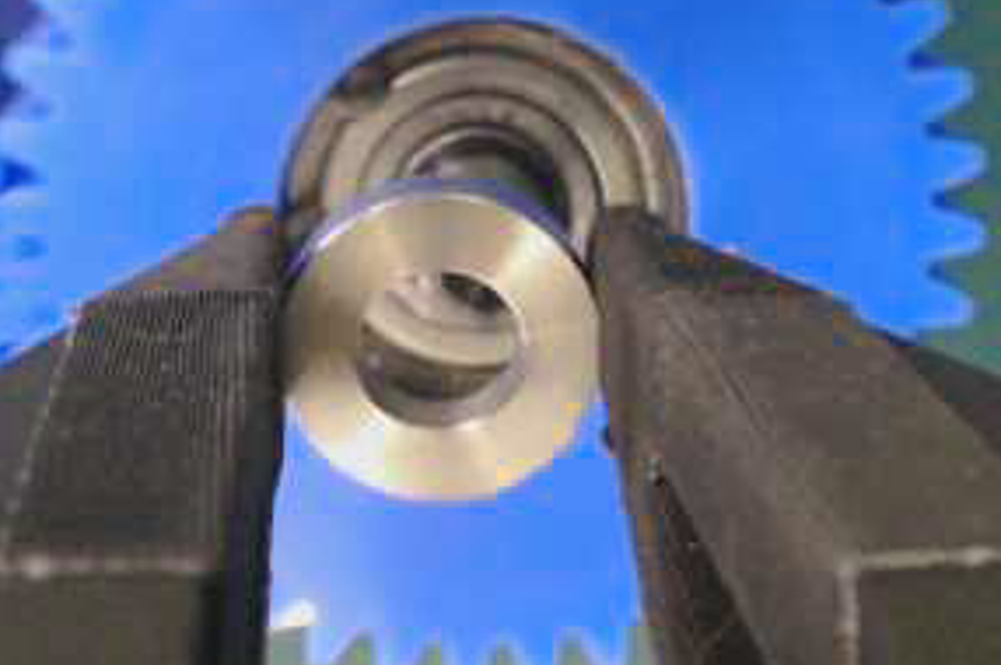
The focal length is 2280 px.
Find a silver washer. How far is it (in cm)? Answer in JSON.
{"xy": [435, 337], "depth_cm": 17.1}
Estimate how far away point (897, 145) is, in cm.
18.7
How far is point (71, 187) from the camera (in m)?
0.190
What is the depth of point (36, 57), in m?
0.188
